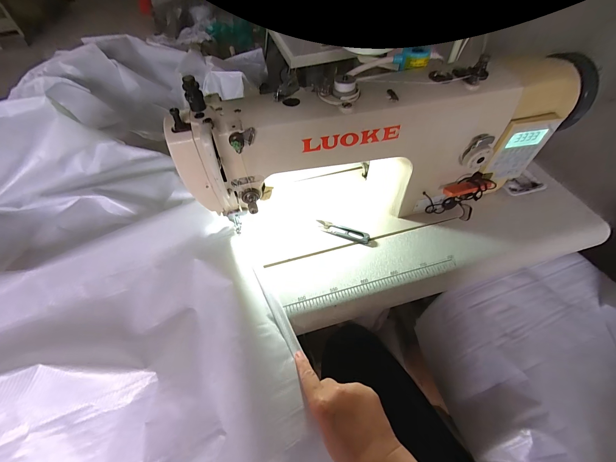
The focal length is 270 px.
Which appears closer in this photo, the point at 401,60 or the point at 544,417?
the point at 401,60

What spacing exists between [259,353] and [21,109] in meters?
0.533

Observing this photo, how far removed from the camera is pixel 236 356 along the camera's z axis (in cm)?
35.2

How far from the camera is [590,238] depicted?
0.499m

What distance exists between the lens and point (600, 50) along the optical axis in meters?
0.607

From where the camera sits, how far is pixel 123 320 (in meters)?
0.350

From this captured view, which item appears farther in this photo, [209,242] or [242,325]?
[209,242]

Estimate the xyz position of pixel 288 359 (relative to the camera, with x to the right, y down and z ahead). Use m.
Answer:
(-0.026, 0.171, 0.362)

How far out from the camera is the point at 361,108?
0.320 m

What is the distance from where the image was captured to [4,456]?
287 mm

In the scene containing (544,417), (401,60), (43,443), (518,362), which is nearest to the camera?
(43,443)

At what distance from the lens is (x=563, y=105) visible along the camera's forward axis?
0.406 meters

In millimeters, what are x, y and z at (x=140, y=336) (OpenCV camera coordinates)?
(-214, 134, 344)

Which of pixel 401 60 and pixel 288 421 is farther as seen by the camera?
pixel 401 60

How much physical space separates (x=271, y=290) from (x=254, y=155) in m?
0.203

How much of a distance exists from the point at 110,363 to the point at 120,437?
8.1 centimetres

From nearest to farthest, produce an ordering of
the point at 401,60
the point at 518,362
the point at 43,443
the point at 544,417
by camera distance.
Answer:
1. the point at 43,443
2. the point at 401,60
3. the point at 544,417
4. the point at 518,362

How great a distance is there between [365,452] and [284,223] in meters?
0.350

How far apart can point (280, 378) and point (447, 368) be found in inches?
16.88

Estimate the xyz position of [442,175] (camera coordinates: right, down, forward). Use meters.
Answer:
(0.222, -0.091, 0.445)

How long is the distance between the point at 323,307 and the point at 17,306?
372mm

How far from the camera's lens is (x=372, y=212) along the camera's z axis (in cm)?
52.5

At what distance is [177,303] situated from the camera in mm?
385
